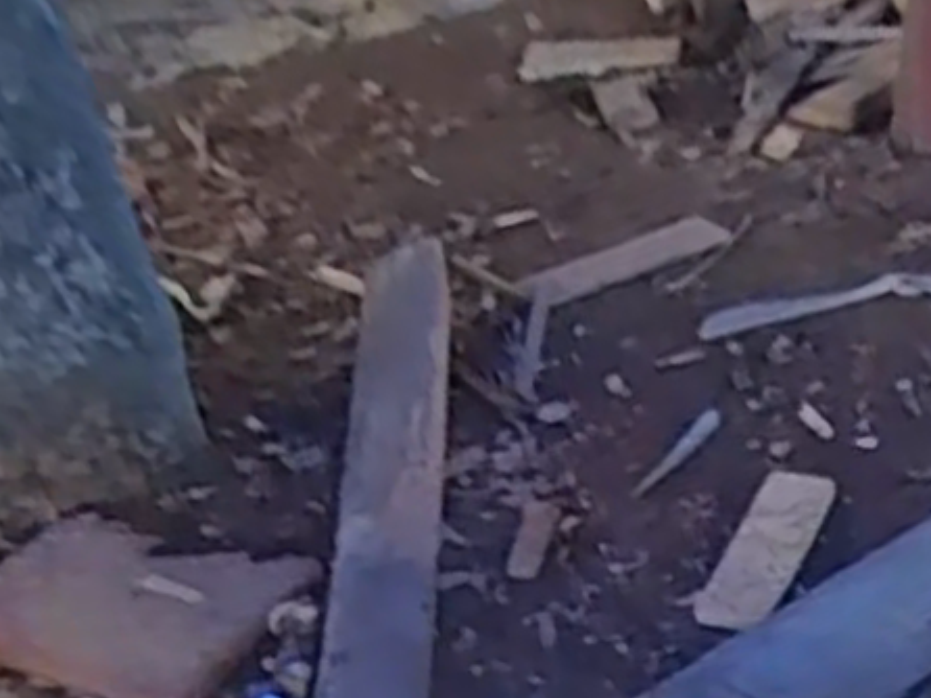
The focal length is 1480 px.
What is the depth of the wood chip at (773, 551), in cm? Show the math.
Edges: (811, 474), (720, 628)
Actual span ≈ 9.2 cm
Span in the image = √((811 - 720)² + (628 - 474)²) = 179 px
Distance from the camera = focal length × actual span / span in the image = 1480 × 9.2 / 179 = 76.1 cm
